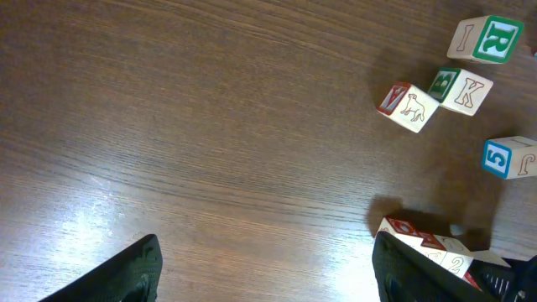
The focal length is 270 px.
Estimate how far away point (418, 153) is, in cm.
26.6
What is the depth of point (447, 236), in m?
0.299
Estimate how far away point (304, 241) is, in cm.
29.6
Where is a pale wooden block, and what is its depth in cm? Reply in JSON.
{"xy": [409, 107], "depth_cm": 22.0}
